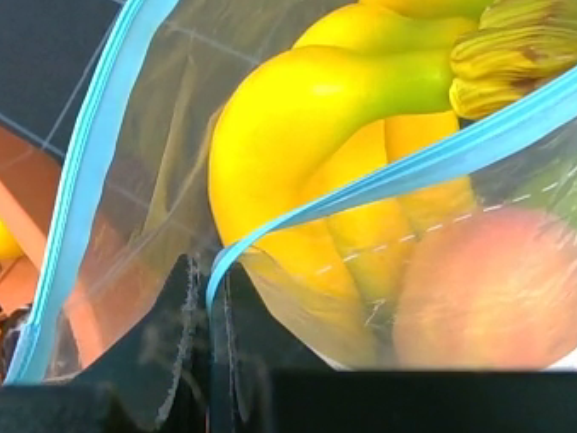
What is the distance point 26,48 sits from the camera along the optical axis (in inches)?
17.81

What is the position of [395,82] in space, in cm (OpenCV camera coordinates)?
(2.3, -2.9, 14.6)

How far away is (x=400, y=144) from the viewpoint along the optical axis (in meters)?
0.148

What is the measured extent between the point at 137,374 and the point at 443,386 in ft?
0.178

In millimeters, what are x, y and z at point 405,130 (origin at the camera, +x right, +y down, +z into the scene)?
(25, -19, 148)

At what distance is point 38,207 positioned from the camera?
0.254 meters

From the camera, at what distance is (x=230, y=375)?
0.082 m

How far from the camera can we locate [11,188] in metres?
0.241

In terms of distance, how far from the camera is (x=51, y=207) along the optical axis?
0.278m

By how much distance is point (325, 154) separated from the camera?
14.4 centimetres

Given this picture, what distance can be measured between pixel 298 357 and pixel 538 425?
2.24 inches

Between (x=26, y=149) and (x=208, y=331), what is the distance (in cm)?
29.5

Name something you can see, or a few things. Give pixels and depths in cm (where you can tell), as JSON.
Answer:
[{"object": "teal zipper", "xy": [126, 69]}, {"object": "yellow banana", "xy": [353, 103], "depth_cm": 14.1}]

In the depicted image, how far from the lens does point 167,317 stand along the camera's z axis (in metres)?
0.103
